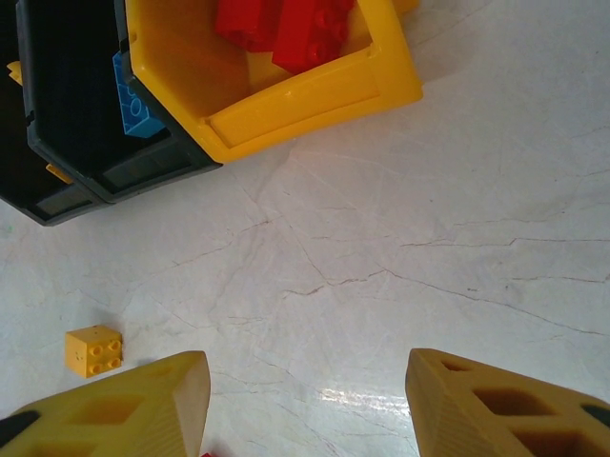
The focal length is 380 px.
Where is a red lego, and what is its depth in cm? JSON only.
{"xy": [312, 33], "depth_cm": 17.8}
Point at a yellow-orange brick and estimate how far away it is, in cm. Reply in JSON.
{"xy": [93, 347], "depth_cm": 31.6}
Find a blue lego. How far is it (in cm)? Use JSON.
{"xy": [140, 124], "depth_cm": 26.6}
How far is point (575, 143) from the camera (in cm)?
14.8
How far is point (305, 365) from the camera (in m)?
0.225
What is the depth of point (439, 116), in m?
0.177
